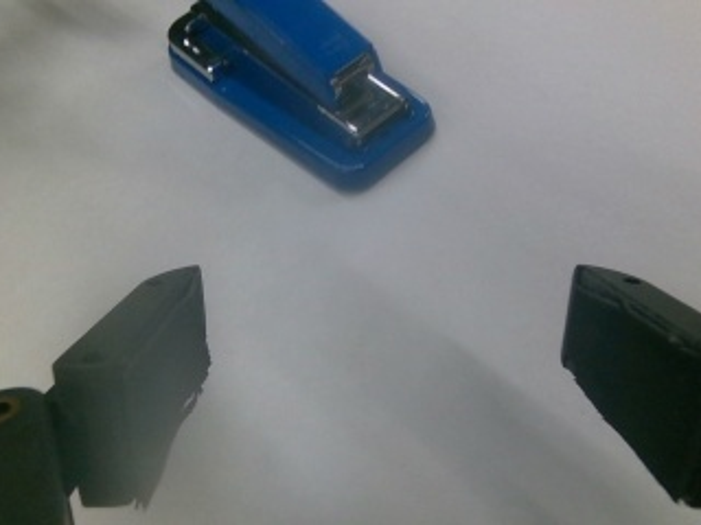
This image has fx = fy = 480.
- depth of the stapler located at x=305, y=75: 16.7 cm.
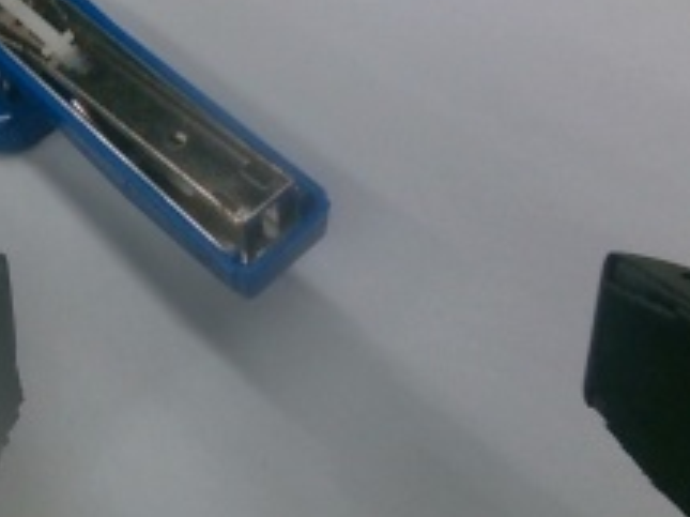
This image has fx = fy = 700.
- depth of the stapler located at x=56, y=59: 14.4 cm.
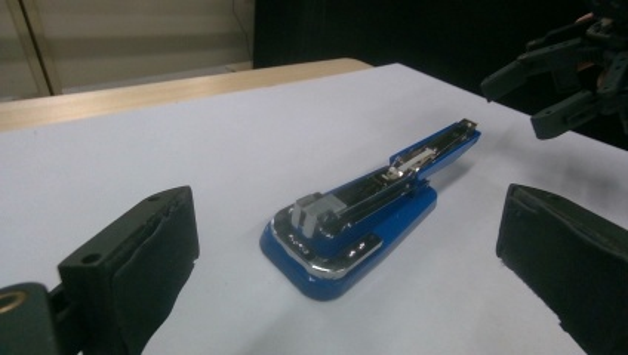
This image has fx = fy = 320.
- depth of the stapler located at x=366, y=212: 18.6 cm.
